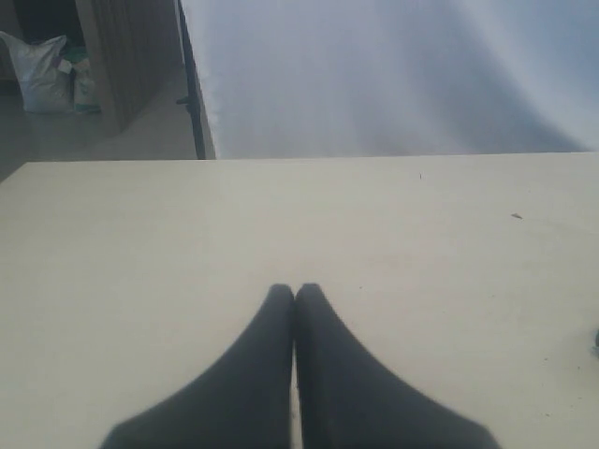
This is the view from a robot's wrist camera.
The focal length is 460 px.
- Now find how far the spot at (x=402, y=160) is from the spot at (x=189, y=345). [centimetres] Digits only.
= 42.0
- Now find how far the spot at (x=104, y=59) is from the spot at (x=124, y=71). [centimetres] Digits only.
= 22.0
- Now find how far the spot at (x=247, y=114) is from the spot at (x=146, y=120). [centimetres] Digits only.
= 191.6
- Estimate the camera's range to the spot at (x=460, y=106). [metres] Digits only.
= 0.836
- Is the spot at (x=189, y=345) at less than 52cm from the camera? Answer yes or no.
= yes
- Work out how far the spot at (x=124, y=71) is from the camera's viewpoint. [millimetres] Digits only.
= 2527
